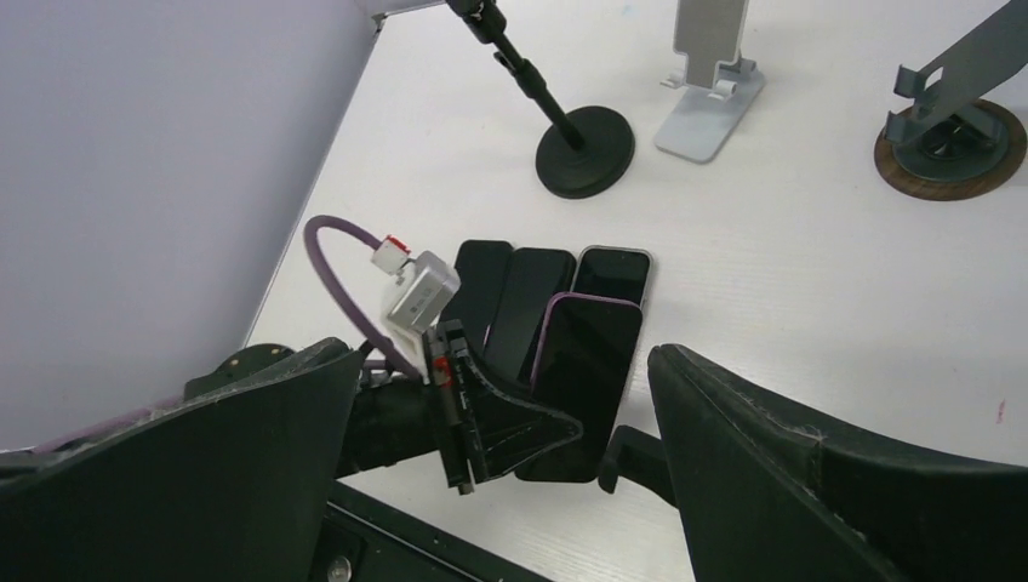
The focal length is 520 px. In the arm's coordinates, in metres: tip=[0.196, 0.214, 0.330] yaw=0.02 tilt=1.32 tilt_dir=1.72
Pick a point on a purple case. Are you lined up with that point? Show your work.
Purple case: at (561, 296)
Going straight down, the gripper lands at: (696, 458)
Gap right in the picture ~ -0.107 m
Gap up in the picture ~ 0.159 m
Picture right, in the arm's axes = (cos(yaw), sin(yaw)) = (cos(0.02), sin(0.02)) = (1.000, 0.020)
Picture up, in the arm's axes = (-sin(yaw), cos(yaw)) = (-0.020, 1.000)
Move = gap right * picture right + gap up * picture up = -0.107 * (1.000, 0.020) + 0.159 * (-0.020, 1.000) = (-0.110, 0.157) m
Goal = tip + move = (0.196, 0.214) + (-0.110, 0.157) = (0.086, 0.371) m
Length of the move = sqrt((-0.110)**2 + 0.157**2) = 0.192 m
Lined up (within 0.02 m)? 0.192 >= 0.02, so no
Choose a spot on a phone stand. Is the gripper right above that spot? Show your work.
Phone stand: at (712, 30)
Going straight down, the gripper lands at: (696, 458)
Gap right in the picture ~ 0.076 m
Gap up in the picture ~ 0.344 m
Picture right, in the arm's axes = (cos(yaw), sin(yaw)) = (cos(0.02), sin(0.02)) = (1.000, 0.020)
Picture up, in the arm's axes = (-sin(yaw), cos(yaw)) = (-0.020, 1.000)
Move = gap right * picture right + gap up * picture up = 0.076 * (1.000, 0.020) + 0.344 * (-0.020, 1.000) = (0.069, 0.346) m
Goal = tip + move = (0.196, 0.214) + (0.069, 0.346) = (0.265, 0.560) m
Length of the move = sqrt(0.069**2 + 0.346**2) = 0.353 m
Lined up (within 0.02 m)? 0.353 >= 0.02, so no
